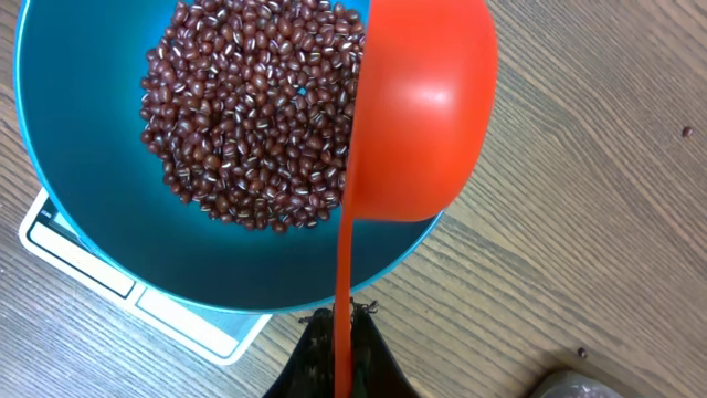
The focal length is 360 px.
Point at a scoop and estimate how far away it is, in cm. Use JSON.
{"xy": [428, 67], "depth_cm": 9.5}
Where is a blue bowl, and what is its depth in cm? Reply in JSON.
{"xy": [224, 266], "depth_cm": 15.9}
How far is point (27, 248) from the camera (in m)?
0.211
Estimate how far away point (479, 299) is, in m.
0.257
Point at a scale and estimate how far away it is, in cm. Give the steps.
Position in the image: (214, 332)
Opposite edges: (25, 219), (250, 343)
Apparent size = sqrt((250 - 25)^2 + (343 - 219)^2) = 257 px
True size ≈ 15.1 cm
Distance = focal length * true size / apparent size = 360 * 15.1 / 257 = 21.2 cm
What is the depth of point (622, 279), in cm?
26.7
